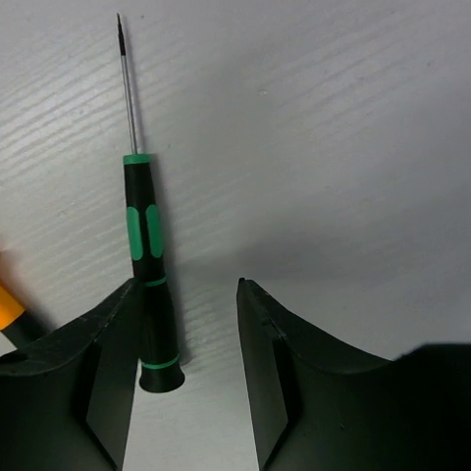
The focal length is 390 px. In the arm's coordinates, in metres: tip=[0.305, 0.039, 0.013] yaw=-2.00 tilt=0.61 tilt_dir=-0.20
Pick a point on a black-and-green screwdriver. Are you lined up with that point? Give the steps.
Black-and-green screwdriver: at (146, 235)
Where the gripper would land if lowered straight down: (194, 276)
Offset right in the picture: about -0.017 m
Offset up in the picture: about 0.020 m
Picture right, in the arm's axes = (cos(yaw), sin(yaw)) = (cos(-2.00), sin(-2.00)) = (-0.416, -0.909)
Picture up, in the arm's axes = (-sin(yaw), cos(yaw)) = (0.909, -0.416)
Move = offset right * picture right + offset up * picture up = -0.017 * (-0.416, -0.909) + 0.020 * (0.909, -0.416) = (0.025, 0.007) m
Goal = tip + move = (0.305, 0.039) + (0.025, 0.007) = (0.330, 0.046) m
Distance to move = sqrt(0.025^2 + 0.007^2) = 0.026 m
Lined up (within 0.02 m)? 0.026 >= 0.02, so no
